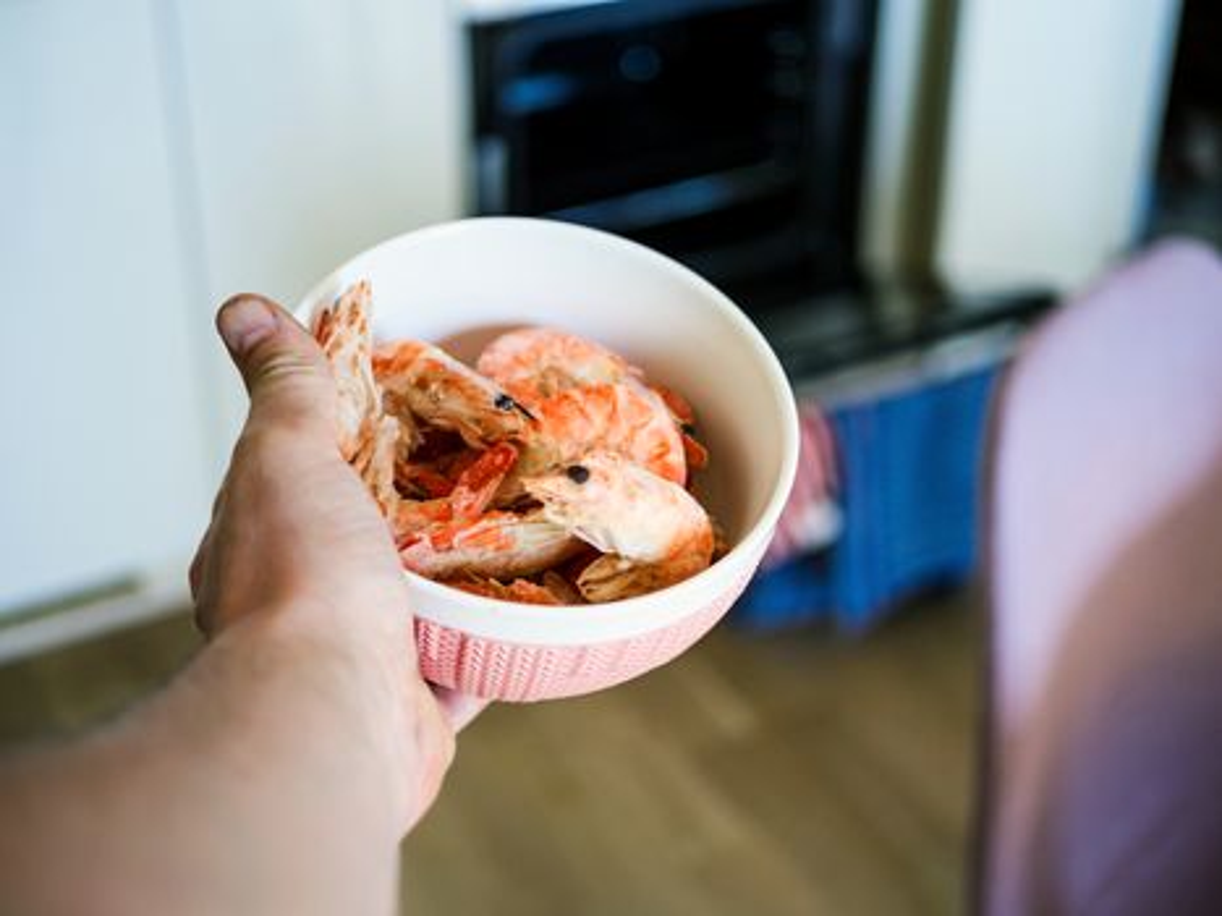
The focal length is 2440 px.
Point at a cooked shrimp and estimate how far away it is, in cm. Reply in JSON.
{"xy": [626, 524], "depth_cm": 58.0}
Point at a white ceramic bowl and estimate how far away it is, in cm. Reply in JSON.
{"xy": [652, 338], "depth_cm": 65.8}
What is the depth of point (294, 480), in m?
0.547
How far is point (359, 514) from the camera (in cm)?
55.1
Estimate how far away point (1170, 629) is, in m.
0.817
